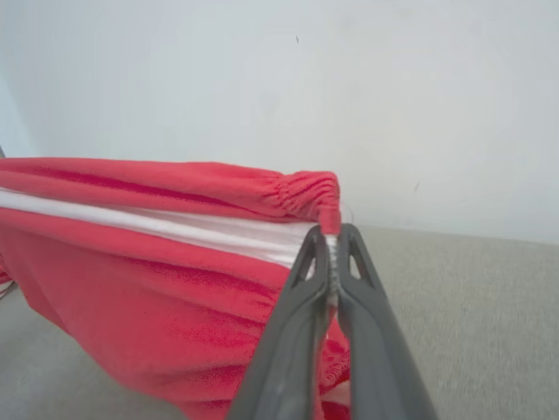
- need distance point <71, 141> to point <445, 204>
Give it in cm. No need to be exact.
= 98
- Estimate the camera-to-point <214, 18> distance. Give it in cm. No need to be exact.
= 67
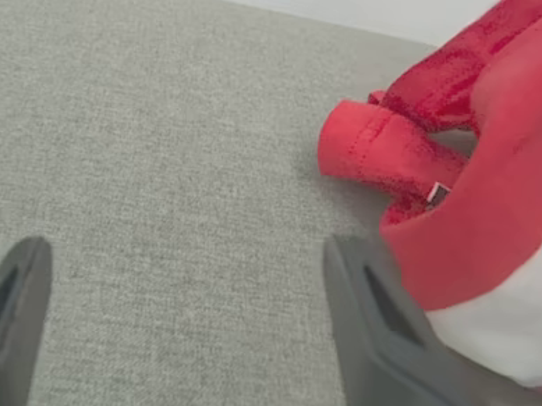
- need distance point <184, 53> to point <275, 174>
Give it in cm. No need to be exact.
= 11
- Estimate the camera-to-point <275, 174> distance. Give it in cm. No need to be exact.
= 27
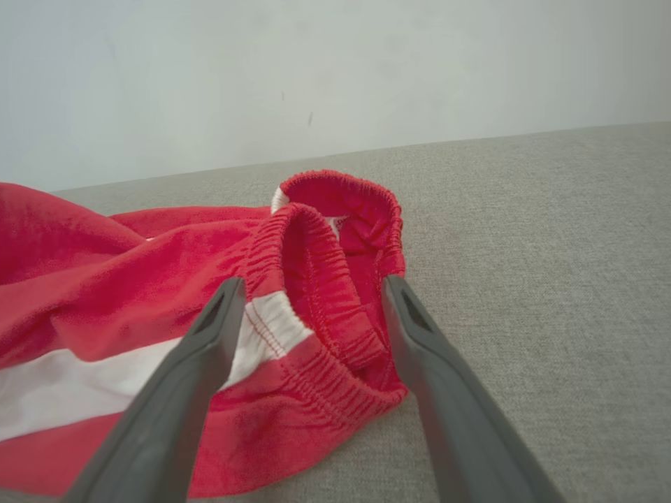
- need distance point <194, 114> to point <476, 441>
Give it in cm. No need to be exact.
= 60
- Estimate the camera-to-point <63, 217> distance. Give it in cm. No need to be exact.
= 19
